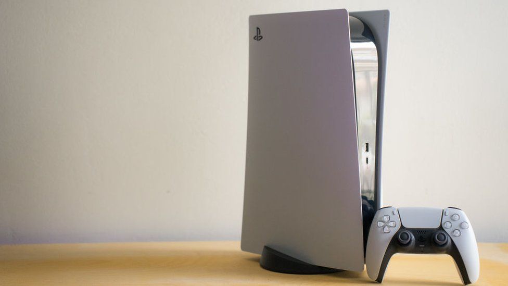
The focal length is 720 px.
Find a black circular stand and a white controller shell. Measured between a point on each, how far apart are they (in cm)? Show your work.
Black circular stand: pixel (289, 263), depth ≈ 110.2 cm
White controller shell: pixel (422, 239), depth ≈ 102.2 cm
Difference in the image plane ≈ 19.1 cm
Depth difference = 110.2 − 102.2 = 8.0 cm
Straight-line distance = √(difference in the image plane² + depth difference²) = √(19.1² + 8.0²) = 20.7 cm
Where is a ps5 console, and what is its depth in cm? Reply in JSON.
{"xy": [314, 138], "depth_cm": 108.7}
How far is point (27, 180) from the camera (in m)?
1.448
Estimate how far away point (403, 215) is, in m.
1.038
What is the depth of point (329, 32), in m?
1.083
